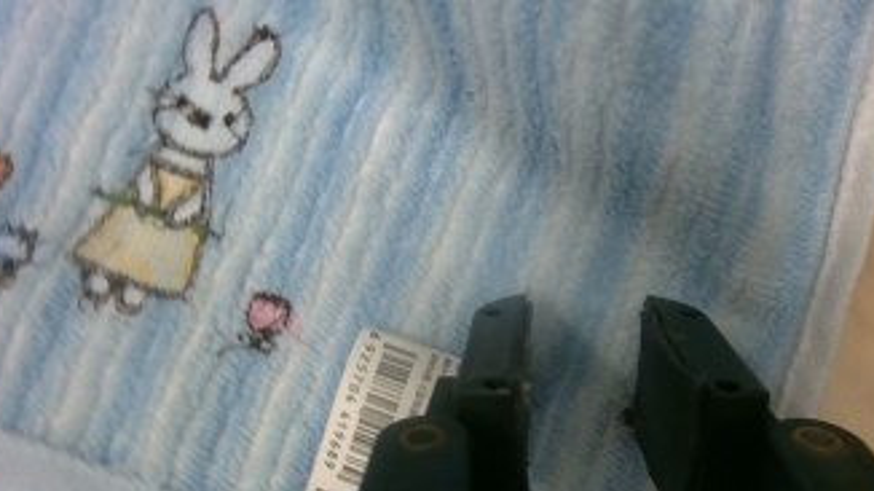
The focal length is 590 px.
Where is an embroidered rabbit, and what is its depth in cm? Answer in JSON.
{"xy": [138, 250], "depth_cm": 11.4}
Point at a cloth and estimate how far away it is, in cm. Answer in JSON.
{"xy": [462, 154], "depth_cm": 11.7}
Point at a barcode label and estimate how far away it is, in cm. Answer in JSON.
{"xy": [392, 371], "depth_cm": 10.9}
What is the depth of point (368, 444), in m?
0.103
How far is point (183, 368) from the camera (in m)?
0.112
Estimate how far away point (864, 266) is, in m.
0.116
